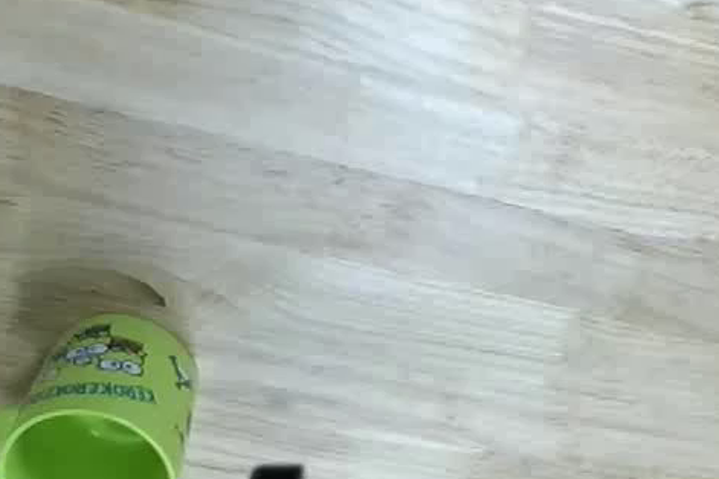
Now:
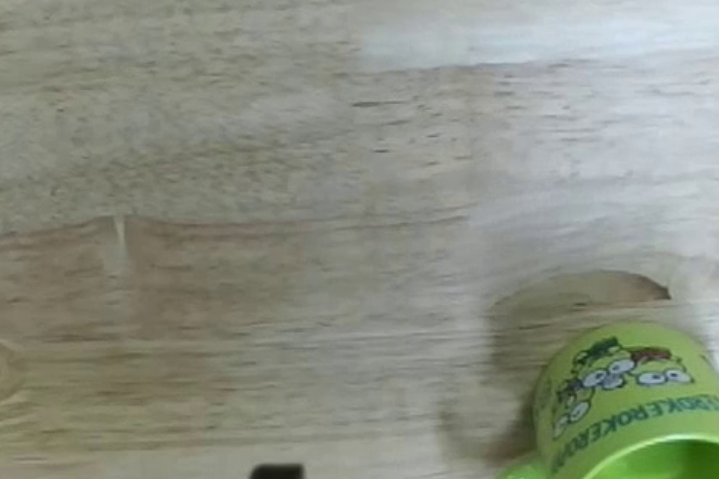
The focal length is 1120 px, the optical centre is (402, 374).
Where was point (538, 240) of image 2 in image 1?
[67, 235]
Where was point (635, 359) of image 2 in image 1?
[110, 346]
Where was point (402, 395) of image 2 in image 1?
out of view
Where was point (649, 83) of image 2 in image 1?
[167, 144]
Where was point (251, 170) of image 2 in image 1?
out of view
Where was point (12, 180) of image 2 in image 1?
out of view
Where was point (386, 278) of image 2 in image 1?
out of view
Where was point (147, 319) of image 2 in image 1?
out of view
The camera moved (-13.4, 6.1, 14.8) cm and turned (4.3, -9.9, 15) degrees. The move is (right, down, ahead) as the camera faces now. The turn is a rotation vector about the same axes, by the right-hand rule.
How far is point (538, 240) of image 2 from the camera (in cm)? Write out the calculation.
In image 1: (67, 235)
Lens distortion: small
Corrected for the turn = (67, 235) rotated by (-4.3, 9.9, -15) degrees = (256, 385)
Shift in x = 256 - 538 = -282 px
Pixels from centre = 256 - 402 = -146 px
Depth = (focal length × move right - pixels from centre × move ahead) / shift = (1120 × (-13.4) - (-146) × 14.8) / (-282) = (-15008 - (-2160.8)) / (-282) = -12847.2 / (-282) = 45.6 cm
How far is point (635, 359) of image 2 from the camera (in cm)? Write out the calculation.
In image 1: (110, 346)
Lens distortion: small
Corrected for the turn = (110, 346) rotated by (-4.3, 9.9, -15) degrees = (320, 479)
Shift in x = 320 - 635 = -315 px
Pixels from centre = 320 - 402 = -82 px
Depth = (focal length × move right - pixels from centre × move ahead) / shift = (1120 × (-13.4) - (-82) × 14.8) / (-315) = (-15008 - (-1213.6)) / (-315) = -13794.4 / (-315) = 43.8 cm
